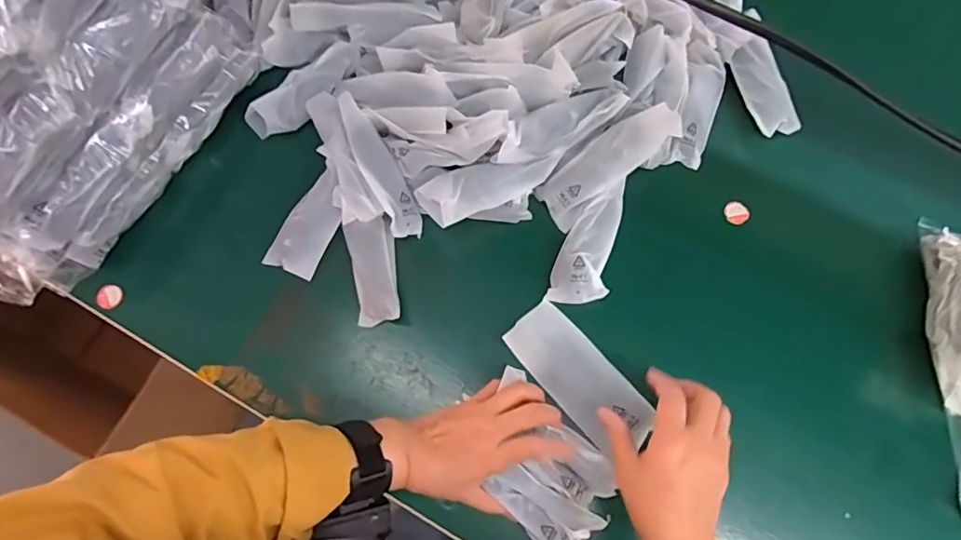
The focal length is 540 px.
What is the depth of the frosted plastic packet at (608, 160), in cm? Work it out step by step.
Edge pixels: (550, 215), (674, 111)
Actual size ≈ 16.2 cm
Size in the image = √((674 − 550)² + (215 − 111)²) = 162 px
Depth = focal length × actual size ÷ size in the image = 540 × 16.2 ÷ 162 = 54.0 cm
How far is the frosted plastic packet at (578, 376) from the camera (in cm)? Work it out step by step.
Edge pixels: (521, 317), (640, 446)
Actual size ≈ 16.3 cm
Size in the image = √((640 − 521)² + (446 − 317)²) = 176 px
Depth = focal length × actual size ÷ size in the image = 540 × 16.3 ÷ 176 = 50.0 cm
